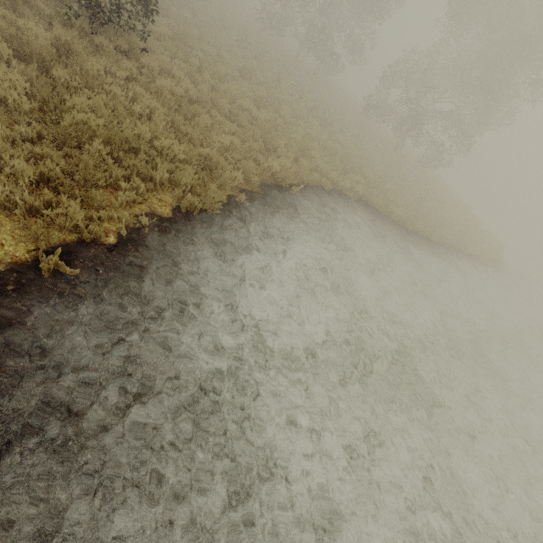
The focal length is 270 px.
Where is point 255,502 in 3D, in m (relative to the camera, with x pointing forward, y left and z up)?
(3.60, 0.21, -3.07)

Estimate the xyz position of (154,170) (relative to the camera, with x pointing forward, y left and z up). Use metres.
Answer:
(5.78, 2.48, 2.14)

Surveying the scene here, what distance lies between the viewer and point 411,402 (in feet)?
21.2

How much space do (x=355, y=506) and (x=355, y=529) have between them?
10.3 inches

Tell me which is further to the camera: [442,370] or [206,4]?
[206,4]

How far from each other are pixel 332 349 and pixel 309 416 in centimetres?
170

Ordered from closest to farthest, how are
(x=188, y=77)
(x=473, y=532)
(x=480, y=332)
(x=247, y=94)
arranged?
(x=473, y=532) < (x=188, y=77) < (x=480, y=332) < (x=247, y=94)

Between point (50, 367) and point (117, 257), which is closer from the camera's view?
point (50, 367)

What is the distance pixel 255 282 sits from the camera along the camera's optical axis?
19.9 feet

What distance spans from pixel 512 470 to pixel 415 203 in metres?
13.8

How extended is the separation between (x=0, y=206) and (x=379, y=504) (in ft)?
24.7

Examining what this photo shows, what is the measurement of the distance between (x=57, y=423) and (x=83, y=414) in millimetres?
245

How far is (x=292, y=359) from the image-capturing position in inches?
211

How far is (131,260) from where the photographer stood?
4.68 meters

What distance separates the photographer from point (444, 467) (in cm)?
573

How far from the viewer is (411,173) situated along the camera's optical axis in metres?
25.0

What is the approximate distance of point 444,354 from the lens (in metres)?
8.66

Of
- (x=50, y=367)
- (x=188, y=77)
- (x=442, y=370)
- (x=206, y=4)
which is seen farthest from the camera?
(x=206, y=4)

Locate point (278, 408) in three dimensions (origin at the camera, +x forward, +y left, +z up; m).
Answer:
(4.57, -0.12, -2.31)

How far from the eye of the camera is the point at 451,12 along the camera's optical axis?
813 inches

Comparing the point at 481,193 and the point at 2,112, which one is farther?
the point at 481,193

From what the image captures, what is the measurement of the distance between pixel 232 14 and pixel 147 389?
33074mm

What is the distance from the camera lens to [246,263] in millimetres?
6285
